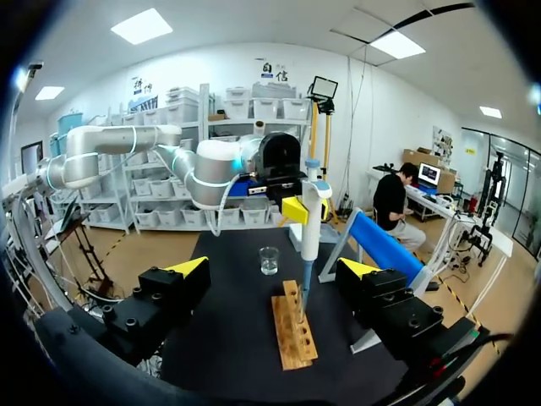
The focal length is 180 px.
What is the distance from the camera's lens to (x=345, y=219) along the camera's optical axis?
102.99 inches

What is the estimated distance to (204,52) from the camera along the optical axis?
175.7cm

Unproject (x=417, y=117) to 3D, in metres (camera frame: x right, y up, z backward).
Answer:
(2.901, 1.630, -2.467)

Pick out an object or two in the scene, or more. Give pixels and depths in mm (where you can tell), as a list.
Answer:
- rack (295,329): 311 mm
- pipette (310,225): 226 mm
- beaker (269,259)

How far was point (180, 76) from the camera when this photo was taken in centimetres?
183.1

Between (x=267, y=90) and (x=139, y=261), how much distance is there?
2654 mm

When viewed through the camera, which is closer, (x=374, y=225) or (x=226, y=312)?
(x=374, y=225)

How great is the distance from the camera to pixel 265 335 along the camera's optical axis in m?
0.363

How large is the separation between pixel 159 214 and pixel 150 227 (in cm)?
25.5

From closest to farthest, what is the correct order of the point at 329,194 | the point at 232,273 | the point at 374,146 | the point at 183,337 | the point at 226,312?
the point at 329,194 < the point at 183,337 < the point at 226,312 < the point at 232,273 < the point at 374,146

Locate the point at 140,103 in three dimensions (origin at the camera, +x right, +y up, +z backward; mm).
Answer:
(-1993, 1403, -1826)

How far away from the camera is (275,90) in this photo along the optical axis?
209.4 cm

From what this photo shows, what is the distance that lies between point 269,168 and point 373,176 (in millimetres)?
2434

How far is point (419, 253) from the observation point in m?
1.649

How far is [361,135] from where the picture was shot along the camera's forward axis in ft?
8.118

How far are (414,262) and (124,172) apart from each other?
8.673ft

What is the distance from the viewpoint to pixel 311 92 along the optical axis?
1.506 m

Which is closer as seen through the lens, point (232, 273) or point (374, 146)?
point (232, 273)
